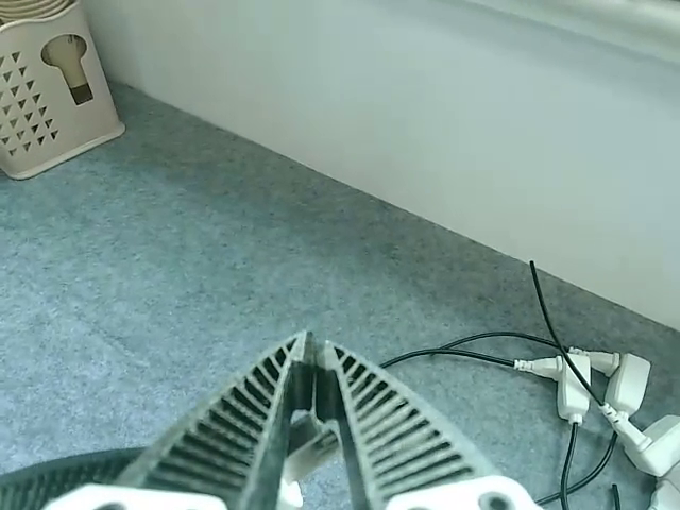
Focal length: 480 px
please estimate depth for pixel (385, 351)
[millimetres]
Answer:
Pixel (385, 351) sits 445 millimeters from the camera.
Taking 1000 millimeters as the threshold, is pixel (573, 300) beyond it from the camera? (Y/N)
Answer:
N
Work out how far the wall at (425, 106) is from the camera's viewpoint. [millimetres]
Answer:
The wall at (425, 106) is at a depth of 466 millimeters.
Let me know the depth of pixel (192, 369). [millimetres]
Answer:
The camera's distance to pixel (192, 369) comes out to 424 millimeters.
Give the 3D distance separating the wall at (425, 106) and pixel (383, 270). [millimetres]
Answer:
The distance of the wall at (425, 106) from pixel (383, 270) is about 168 millimeters.
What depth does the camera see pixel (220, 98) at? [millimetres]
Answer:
The distance from the camera to pixel (220, 98) is 625 millimeters.
